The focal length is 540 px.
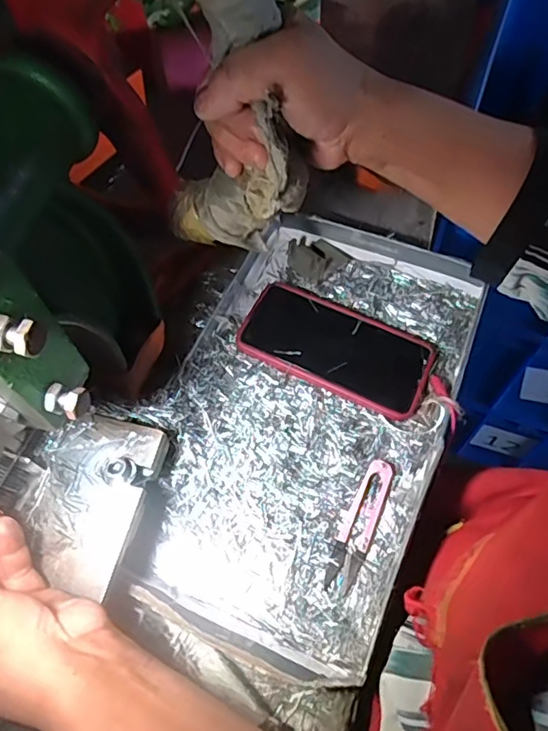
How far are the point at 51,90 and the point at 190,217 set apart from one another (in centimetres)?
12.5

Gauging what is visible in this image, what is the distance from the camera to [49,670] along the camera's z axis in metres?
0.251

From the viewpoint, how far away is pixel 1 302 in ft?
0.692

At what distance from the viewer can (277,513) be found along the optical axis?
40.9 cm

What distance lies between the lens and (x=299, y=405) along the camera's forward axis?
0.445 metres

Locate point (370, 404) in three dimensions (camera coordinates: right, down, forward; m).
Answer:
(0.079, 0.032, 0.441)

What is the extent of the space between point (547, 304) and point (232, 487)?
0.261m

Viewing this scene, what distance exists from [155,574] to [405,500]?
0.641ft

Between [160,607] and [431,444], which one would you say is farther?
[431,444]

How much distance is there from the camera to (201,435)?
41.9 cm

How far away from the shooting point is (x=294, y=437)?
1.421 ft

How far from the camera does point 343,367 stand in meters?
0.453

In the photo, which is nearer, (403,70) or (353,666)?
(353,666)

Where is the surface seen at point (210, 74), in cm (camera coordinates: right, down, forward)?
(-3.2, -14.7, 27.3)

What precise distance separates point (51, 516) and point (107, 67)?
27.3 cm

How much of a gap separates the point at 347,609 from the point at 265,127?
0.315 meters

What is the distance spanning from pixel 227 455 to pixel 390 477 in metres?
0.128

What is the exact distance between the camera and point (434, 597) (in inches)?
12.83

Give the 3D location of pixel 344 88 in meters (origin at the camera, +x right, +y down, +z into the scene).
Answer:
(0.035, -0.139, 0.272)

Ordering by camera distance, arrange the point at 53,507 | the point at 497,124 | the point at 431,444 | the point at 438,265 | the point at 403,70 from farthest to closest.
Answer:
the point at 403,70
the point at 438,265
the point at 431,444
the point at 53,507
the point at 497,124

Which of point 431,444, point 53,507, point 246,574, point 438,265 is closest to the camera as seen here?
point 53,507

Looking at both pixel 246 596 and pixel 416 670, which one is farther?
pixel 246 596

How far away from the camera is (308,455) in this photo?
1.406ft
